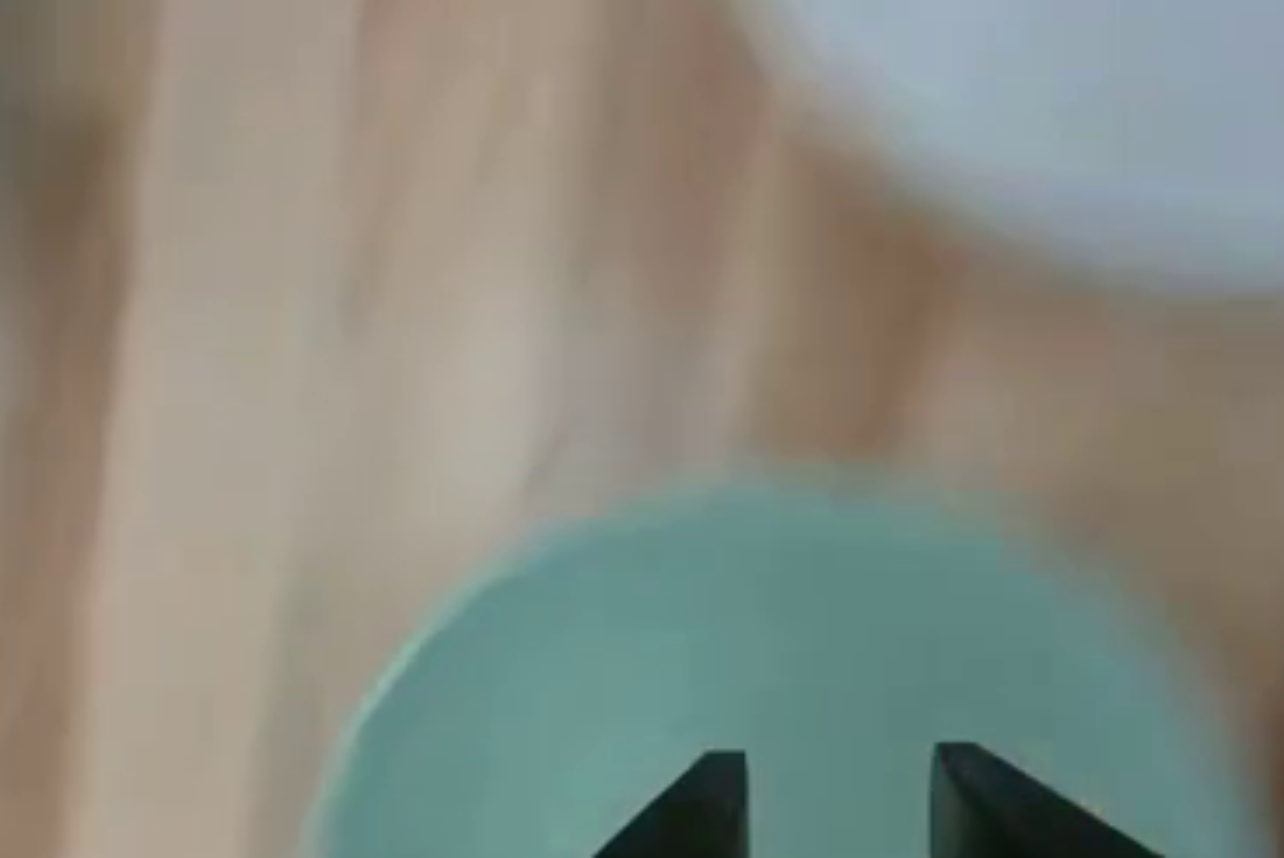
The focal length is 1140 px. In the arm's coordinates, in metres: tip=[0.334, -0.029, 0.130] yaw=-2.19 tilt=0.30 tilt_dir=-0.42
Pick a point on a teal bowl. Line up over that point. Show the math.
Teal bowl: pixel (823, 625)
Spot straight below the gripper: (818, 680)
Gap right in the image: about 0.001 m
Gap up in the image: about 0.009 m
Image right, in the arm's axes = (cos(yaw), sin(yaw)) = (cos(-2.19), sin(-2.19)) = (-0.580, -0.814)
Image up, in the arm's axes = (-sin(yaw), cos(yaw)) = (0.814, -0.580)
Move = gap right * image right + gap up * image up = 0.001 * (-0.580, -0.814) + 0.009 * (0.814, -0.580) = (0.007, -0.006) m
Target = tip + move = (0.334, -0.029) + (0.007, -0.006) = (0.341, -0.035) m
Distance to move = sqrt(0.007^2 + (-0.006)^2) = 0.009 m
Lined up to begin with (within 0.02 m)? 0.009 < 0.02, so yes
